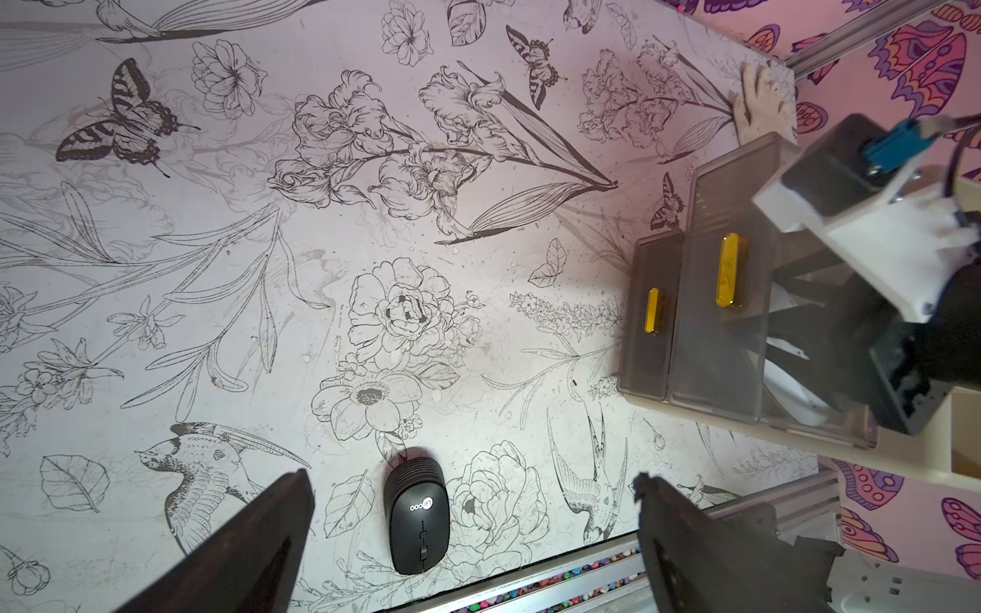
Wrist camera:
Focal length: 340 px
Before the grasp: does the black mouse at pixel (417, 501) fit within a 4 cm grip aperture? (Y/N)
N.
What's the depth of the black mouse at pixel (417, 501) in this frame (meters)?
0.308 m.
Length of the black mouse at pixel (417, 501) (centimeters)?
9.9 cm.
